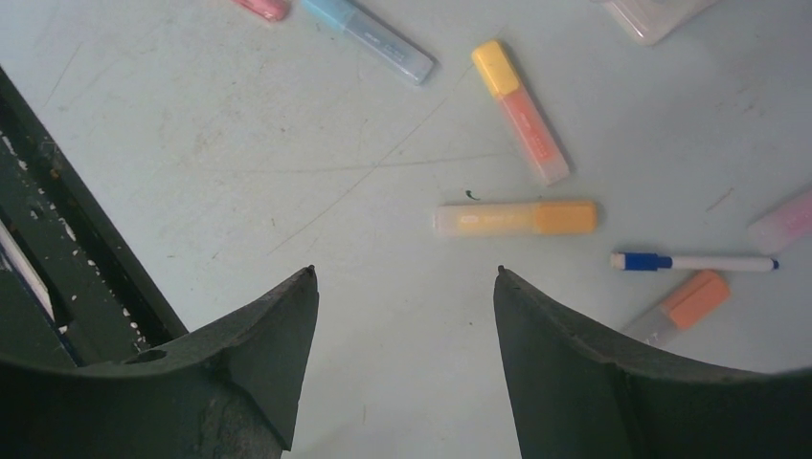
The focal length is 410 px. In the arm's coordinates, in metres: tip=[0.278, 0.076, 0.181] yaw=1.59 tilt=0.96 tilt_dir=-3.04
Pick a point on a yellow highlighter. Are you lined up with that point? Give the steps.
Yellow highlighter: pixel (551, 217)
Spot straight below the gripper: (430, 264)
Error right in the picture: about 0.087 m
Error up in the picture: about 0.034 m
Picture right, in the arm's axes = (cos(yaw), sin(yaw)) = (cos(1.59), sin(1.59)) = (-0.019, 1.000)
Picture up, in the arm's axes = (-sin(yaw), cos(yaw)) = (-1.000, -0.019)
Move = error right * picture right + error up * picture up = 0.087 * (-0.019, 1.000) + 0.034 * (-1.000, -0.019) = (-0.036, 0.086) m
Target = tip + move = (0.278, 0.076) + (-0.036, 0.086) = (0.242, 0.162) m
Length of the move = sqrt((-0.036)^2 + 0.086^2) = 0.093 m
Lined up (within 0.02 m)? 0.093 >= 0.02, so no
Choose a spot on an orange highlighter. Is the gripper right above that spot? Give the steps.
Orange highlighter: pixel (488, 56)
Spot straight below the gripper: (430, 264)
Error right in the picture: about 0.044 m
Error up in the picture: about 0.154 m
Picture right, in the arm's axes = (cos(yaw), sin(yaw)) = (cos(1.59), sin(1.59)) = (-0.019, 1.000)
Picture up, in the arm's axes = (-sin(yaw), cos(yaw)) = (-1.000, -0.019)
Move = error right * picture right + error up * picture up = 0.044 * (-0.019, 1.000) + 0.154 * (-1.000, -0.019) = (-0.155, 0.041) m
Target = tip + move = (0.278, 0.076) + (-0.155, 0.041) = (0.123, 0.117) m
Length of the move = sqrt((-0.155)^2 + 0.041^2) = 0.160 m
Lined up (within 0.02 m)? 0.160 >= 0.02, so no
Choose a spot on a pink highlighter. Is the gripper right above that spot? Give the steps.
Pink highlighter: pixel (785, 225)
Spot straight below the gripper: (430, 264)
Error right in the picture: about 0.247 m
Error up in the picture: about 0.028 m
Picture right, in the arm's axes = (cos(yaw), sin(yaw)) = (cos(1.59), sin(1.59)) = (-0.019, 1.000)
Picture up, in the arm's axes = (-sin(yaw), cos(yaw)) = (-1.000, -0.019)
Move = error right * picture right + error up * picture up = 0.247 * (-0.019, 1.000) + 0.028 * (-1.000, -0.019) = (-0.033, 0.246) m
Target = tip + move = (0.278, 0.076) + (-0.033, 0.246) = (0.245, 0.322) m
Length of the move = sqrt((-0.033)^2 + 0.246^2) = 0.248 m
Lined up (within 0.02 m)? 0.248 >= 0.02, so no
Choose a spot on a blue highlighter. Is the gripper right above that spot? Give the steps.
Blue highlighter: pixel (350, 21)
Spot straight below the gripper: (430, 264)
Error right in the picture: about -0.060 m
Error up in the picture: about 0.188 m
Picture right, in the arm's axes = (cos(yaw), sin(yaw)) = (cos(1.59), sin(1.59)) = (-0.019, 1.000)
Picture up, in the arm's axes = (-sin(yaw), cos(yaw)) = (-1.000, -0.019)
Move = error right * picture right + error up * picture up = -0.060 * (-0.019, 1.000) + 0.188 * (-1.000, -0.019) = (-0.187, -0.064) m
Target = tip + move = (0.278, 0.076) + (-0.187, -0.064) = (0.091, 0.012) m
Length of the move = sqrt((-0.187)^2 + (-0.064)^2) = 0.198 m
Lined up (within 0.02 m)? 0.198 >= 0.02, so no
